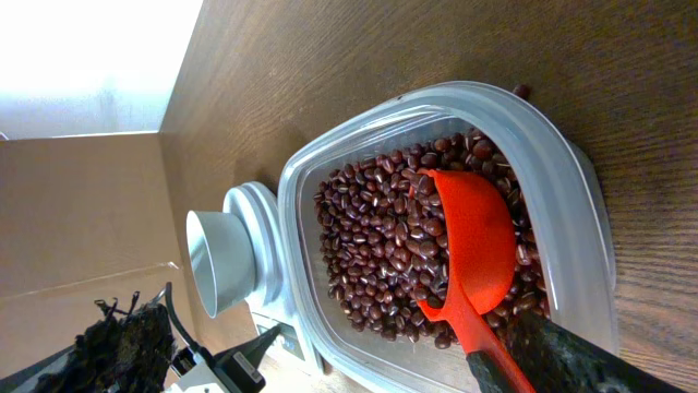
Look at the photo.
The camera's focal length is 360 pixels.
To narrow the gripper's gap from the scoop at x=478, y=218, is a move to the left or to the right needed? right
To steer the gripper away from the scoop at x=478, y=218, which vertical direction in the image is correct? down
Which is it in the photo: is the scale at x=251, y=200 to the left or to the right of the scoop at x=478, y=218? left
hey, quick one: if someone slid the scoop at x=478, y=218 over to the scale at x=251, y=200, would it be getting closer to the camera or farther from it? farther
